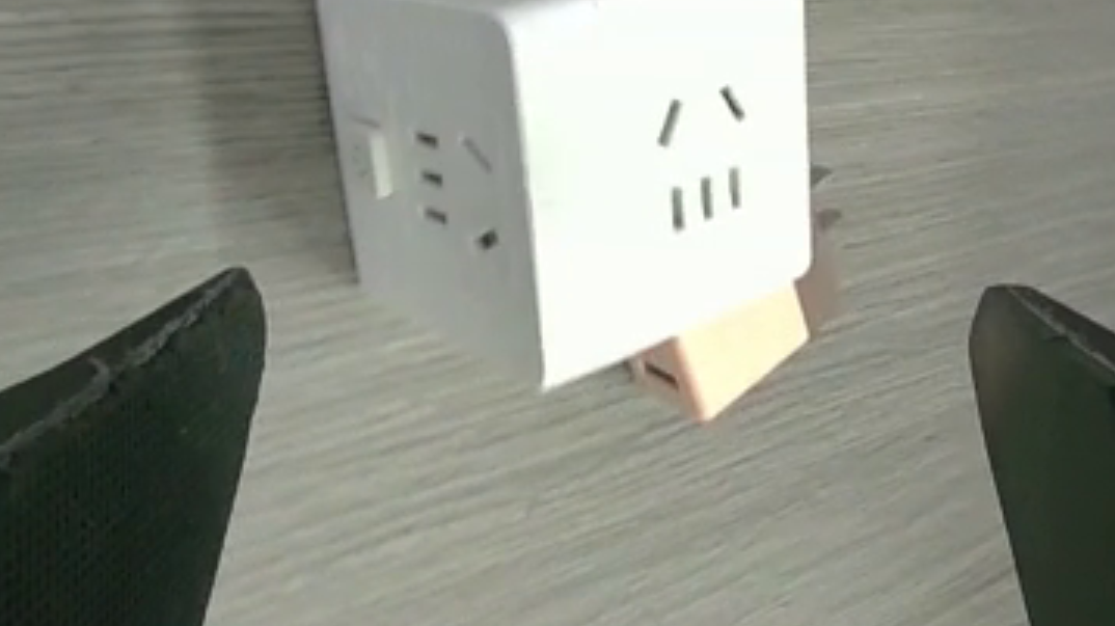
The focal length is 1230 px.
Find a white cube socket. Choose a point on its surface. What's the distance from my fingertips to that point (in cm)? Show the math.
Where the fingertips would meet: at (629, 306), depth: about 14.9 cm
White cube socket: at (568, 110), depth: about 17.5 cm
Ahead = object depth - fingertip depth = 17.5 - 14.9 = 2.6 cm
Right of the fingertips: about -0.9 cm
Down from the fingertips: about -2.5 cm
Total distance = sqrt(ahead^2 + right^2 + down^2) = sqrt(2.6^2 + (-0.9)^2 + (-2.5)^2) = 3.7 cm
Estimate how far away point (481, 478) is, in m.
0.253
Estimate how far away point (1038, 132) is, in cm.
37.2
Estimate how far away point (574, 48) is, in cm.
17.4
